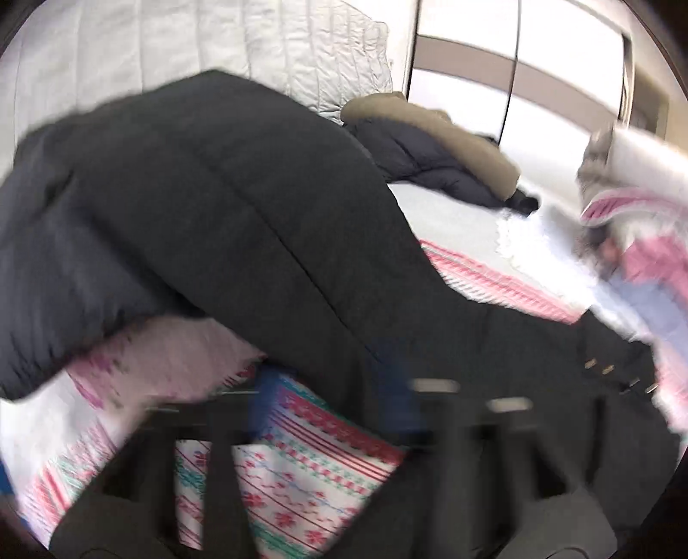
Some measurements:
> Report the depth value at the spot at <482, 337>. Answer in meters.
0.250 meters
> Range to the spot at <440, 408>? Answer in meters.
0.065 meters
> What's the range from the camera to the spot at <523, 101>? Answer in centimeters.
110.3 centimeters
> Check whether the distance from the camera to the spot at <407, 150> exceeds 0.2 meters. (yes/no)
Yes
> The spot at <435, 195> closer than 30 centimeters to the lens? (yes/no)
No
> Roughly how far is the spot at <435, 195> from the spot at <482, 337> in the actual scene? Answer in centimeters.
45.2 centimeters
